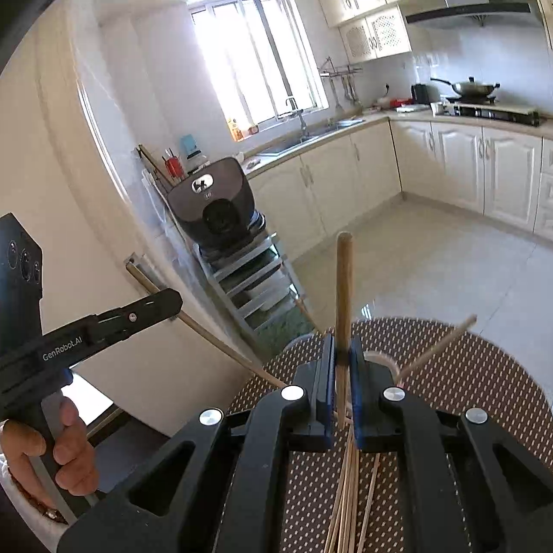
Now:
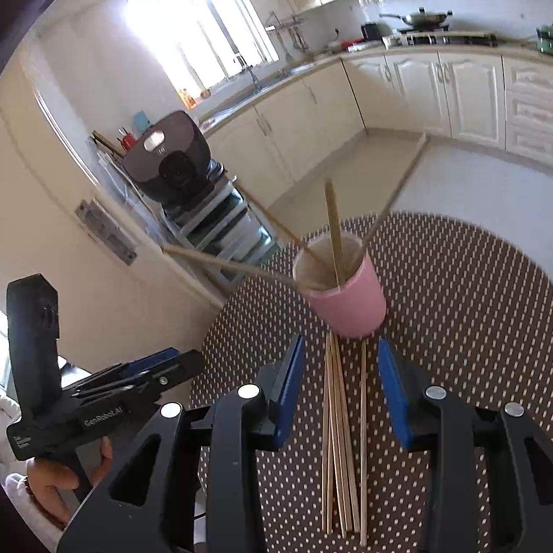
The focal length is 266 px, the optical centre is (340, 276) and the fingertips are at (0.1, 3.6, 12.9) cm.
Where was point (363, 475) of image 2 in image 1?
[362, 538]
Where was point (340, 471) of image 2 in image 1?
[343, 534]
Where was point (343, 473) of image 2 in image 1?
[346, 535]
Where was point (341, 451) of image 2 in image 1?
[347, 519]
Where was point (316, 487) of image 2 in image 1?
[321, 541]
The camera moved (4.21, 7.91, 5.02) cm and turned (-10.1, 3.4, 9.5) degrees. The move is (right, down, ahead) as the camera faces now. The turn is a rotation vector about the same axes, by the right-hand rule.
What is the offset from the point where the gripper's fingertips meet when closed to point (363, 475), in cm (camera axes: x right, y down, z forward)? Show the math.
In image 1: (362, 538)
Lens distortion: too large to triangulate
Depth by eye ≈ 22.3 cm
Right of the camera ≈ 2.5 cm
Down from the camera ≈ 21.1 cm
From the fingertips = (right, down, depth) − fingertips = (2.5, 21.1, 22.3) − (0.1, 3.6, 12.9) = (2.4, 17.5, 9.4) cm
Would closing now pinch that exact spot? no
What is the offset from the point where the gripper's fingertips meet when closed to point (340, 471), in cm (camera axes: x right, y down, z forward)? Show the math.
In image 1: (343, 534)
Lens distortion: too large to triangulate
Depth by eye ≈ 23.2 cm
Right of the camera ≈ 0.0 cm
Down from the camera ≈ 21.2 cm
From the fingertips = (right, down, depth) − fingertips = (0.0, 21.2, 23.2) − (0.1, 3.6, 12.9) = (-0.1, 17.6, 10.3) cm
Would closing now pinch that exact spot? no
